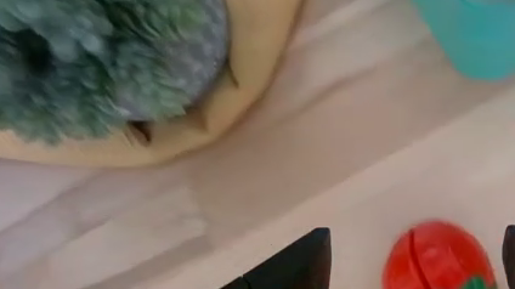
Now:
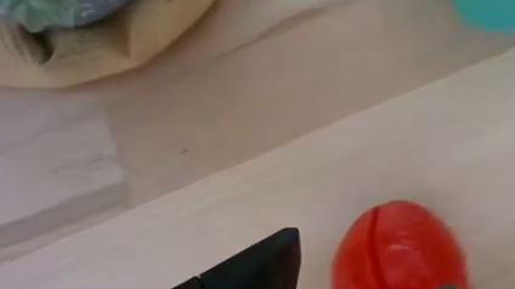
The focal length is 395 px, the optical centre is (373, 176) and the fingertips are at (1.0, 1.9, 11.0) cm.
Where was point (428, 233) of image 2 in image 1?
[455, 240]
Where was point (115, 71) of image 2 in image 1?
[199, 143]
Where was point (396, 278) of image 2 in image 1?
[435, 276]
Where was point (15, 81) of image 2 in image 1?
[123, 162]
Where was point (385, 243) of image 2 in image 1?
[423, 250]
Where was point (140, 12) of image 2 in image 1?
[215, 99]
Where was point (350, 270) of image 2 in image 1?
[398, 275]
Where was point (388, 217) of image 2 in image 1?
[423, 232]
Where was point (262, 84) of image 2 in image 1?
[311, 142]
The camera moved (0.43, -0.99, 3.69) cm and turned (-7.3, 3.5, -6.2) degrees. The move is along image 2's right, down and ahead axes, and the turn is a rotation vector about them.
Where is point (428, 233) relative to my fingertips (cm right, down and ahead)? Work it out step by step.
Match in image 1: (455, 240)
Lens distortion: small
Corrected for the turn = (455, 240) rotated by (7.3, -3.5, 6.2) degrees = (425, 196)
Disparity in y = 196 - 233 = -37 px
Pixels from centre = 196 - 176 = 20 px
Depth = (focal length · move down - pixels from centre · move ahead) / disparity = (395 · (-0.99) - 20 · 3.69) / (-37) = (-391.05 - 73.8) / (-37) = -464.85 / (-37) = 12.6 cm
Right of the camera = (x - centre x) · depth / focal length = (428 - 373) · 12.6 / 395 = 1.8 cm
Down from the camera = (y - centre y) · depth / focal length = (233 - 176) · 12.6 / 395 = 1.8 cm
Offset = (right, down, depth) - fingertips = (1.8, 1.8, 12.6) - (1.0, 1.9, 11.0) = (0.8, -0.1, 1.6) cm
Would the fingertips close on that exact spot? no
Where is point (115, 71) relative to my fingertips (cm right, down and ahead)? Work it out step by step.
Match in image 1: (199, 143)
Lens distortion: small
Corrected for the turn = (199, 143) rotated by (7.3, -3.5, 6.2) degrees = (173, 69)
Disparity in x = 173 - 115 = 58 px
Pixels from centre = 173 - 373 = -200 px
Depth = (focal length · move right - pixels from centre · move ahead) / disparity = (395 · 0.43 - (-200) · 3.69) / 58 = (169.85 - (-738)) / 58 = 907.85 / 58 = 15.7 cm
Right of the camera ≈ -10.4 cm
Down from the camera ≈ -4.3 cm
Offset = (right, down, depth) - fingertips = (-10.4, -4.3, 15.7) - (1.0, 1.9, 11.0) = (-11.4, -6.2, 4.7) cm
Would the fingertips close on that exact spot? no
